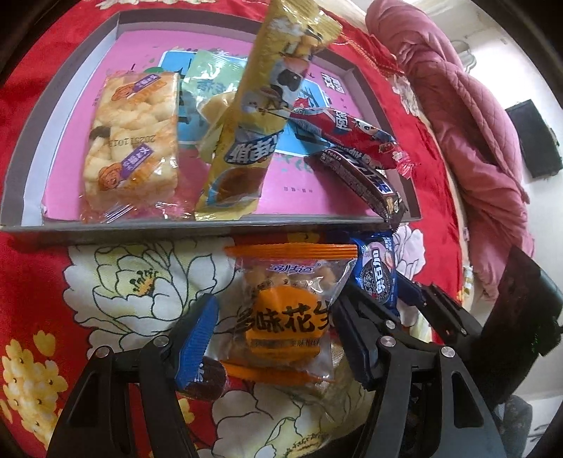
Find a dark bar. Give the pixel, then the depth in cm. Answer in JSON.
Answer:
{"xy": [361, 180], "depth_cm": 14.3}

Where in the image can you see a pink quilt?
(468, 115)

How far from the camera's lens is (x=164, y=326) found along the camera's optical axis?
0.10 m

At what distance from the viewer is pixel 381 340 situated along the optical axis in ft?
0.24

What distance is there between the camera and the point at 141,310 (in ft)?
0.30

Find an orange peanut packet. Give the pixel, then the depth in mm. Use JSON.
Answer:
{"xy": [285, 314], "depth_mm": 93}

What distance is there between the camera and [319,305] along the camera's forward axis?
9.4 cm

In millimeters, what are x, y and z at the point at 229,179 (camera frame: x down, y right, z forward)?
(-27, -20, 89)

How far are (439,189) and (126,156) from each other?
1.461 ft

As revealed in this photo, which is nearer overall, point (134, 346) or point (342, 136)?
point (134, 346)

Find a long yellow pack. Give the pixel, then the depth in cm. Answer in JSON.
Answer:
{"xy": [260, 105], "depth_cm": 6.9}

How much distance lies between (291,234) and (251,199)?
41 mm

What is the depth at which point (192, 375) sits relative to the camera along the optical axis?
0.07m

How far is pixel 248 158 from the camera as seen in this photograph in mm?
83

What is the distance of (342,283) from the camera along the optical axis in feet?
0.35

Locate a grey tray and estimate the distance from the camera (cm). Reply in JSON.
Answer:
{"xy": [116, 231], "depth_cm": 7.0}

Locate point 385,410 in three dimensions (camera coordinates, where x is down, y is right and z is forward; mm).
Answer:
(47, 30, 41)

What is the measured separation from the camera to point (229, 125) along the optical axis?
79 millimetres

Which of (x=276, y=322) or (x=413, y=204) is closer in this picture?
(x=276, y=322)

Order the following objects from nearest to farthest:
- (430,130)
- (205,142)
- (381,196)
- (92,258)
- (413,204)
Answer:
(92,258) < (205,142) < (381,196) < (413,204) < (430,130)

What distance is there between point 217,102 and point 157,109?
0.03 meters

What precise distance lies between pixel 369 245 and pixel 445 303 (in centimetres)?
10.3
